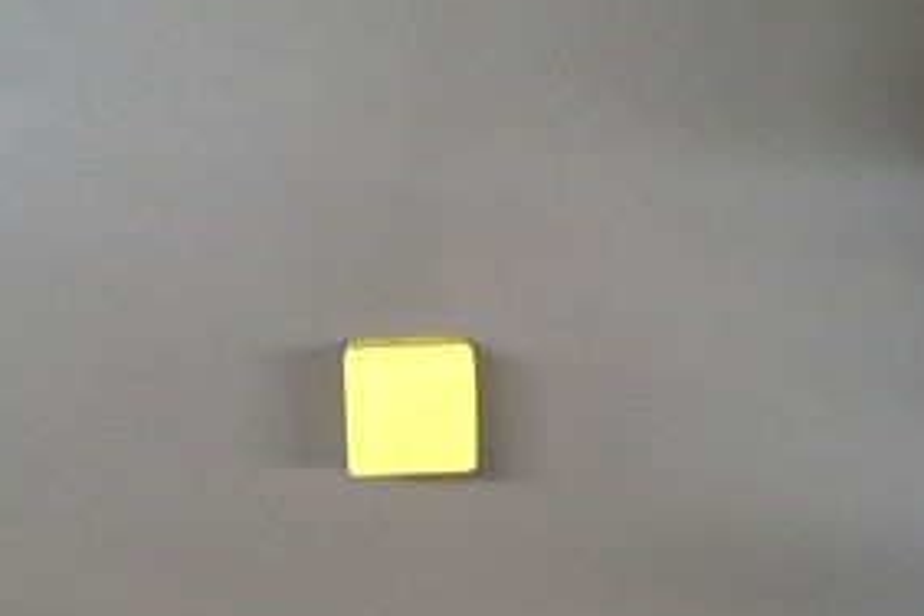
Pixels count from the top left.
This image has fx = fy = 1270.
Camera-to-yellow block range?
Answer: Close to 490 mm.
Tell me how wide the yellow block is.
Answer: Something like 49 mm.
